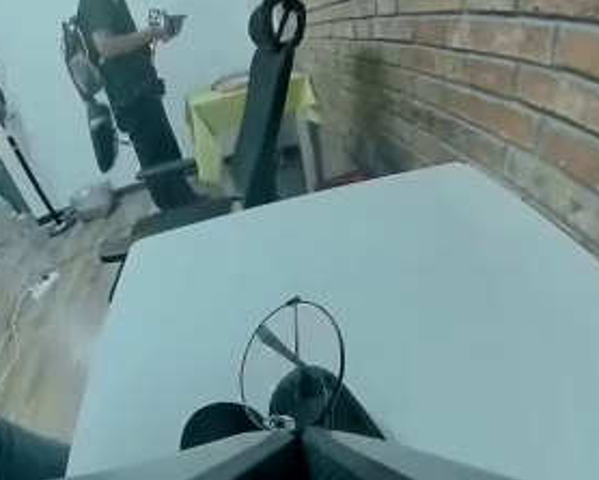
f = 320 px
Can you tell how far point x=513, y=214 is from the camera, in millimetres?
414 millimetres or so.
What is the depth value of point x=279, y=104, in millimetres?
Close to 723 millimetres.
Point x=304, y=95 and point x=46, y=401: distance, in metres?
Somewhere around 1.933 metres.
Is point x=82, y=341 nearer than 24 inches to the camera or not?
no
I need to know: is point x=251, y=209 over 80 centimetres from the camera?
no
